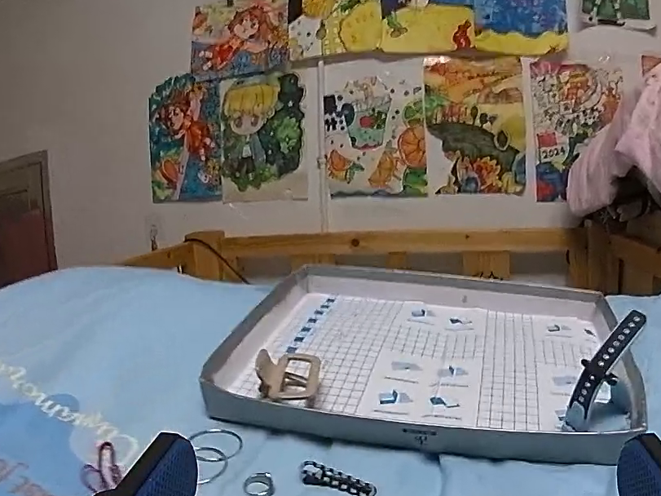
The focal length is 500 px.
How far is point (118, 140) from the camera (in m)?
1.337
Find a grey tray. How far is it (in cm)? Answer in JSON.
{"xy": [228, 365], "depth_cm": 42.7}
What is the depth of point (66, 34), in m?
1.269
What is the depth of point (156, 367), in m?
0.429
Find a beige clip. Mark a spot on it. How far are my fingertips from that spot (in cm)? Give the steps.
Where the fingertips would meet: pixel (406, 436), depth ≈ 12.9 cm
Beige clip: pixel (278, 383), depth ≈ 38.0 cm
Forward = object depth - fingertip depth = 38.0 - 12.9 = 25.1 cm
Right of the fingertips ≈ -9.8 cm
Down from the fingertips ≈ 3.0 cm
Distance = √(forward² + right² + down²) = √(25.1² + (-9.8)² + 3.0²) = 27.1 cm
